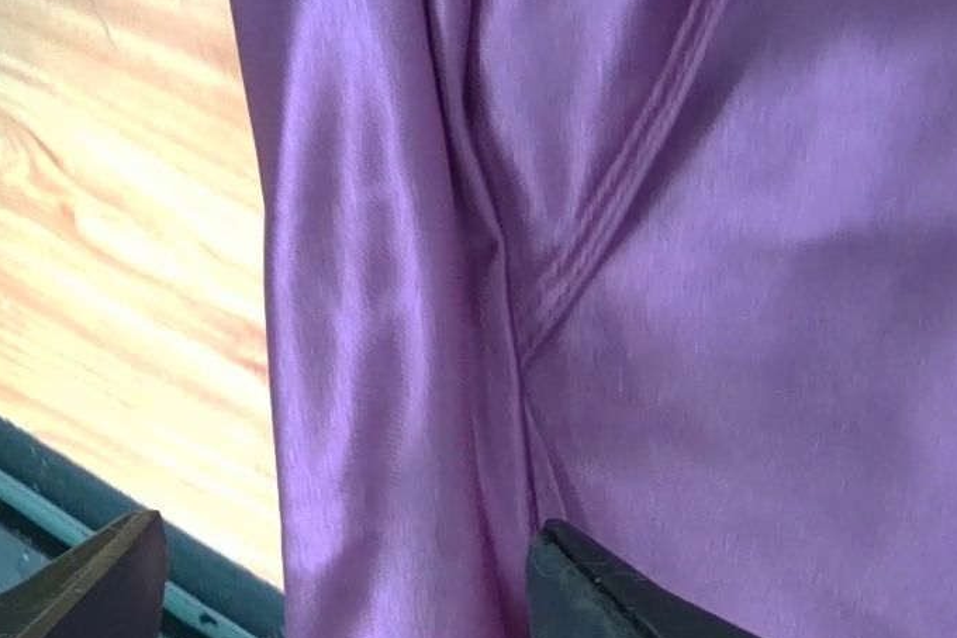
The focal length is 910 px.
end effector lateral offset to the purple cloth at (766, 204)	7.4cm to the right
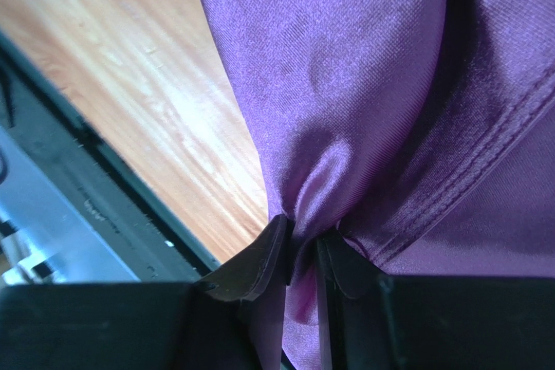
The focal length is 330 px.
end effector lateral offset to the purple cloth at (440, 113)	4.2cm to the right
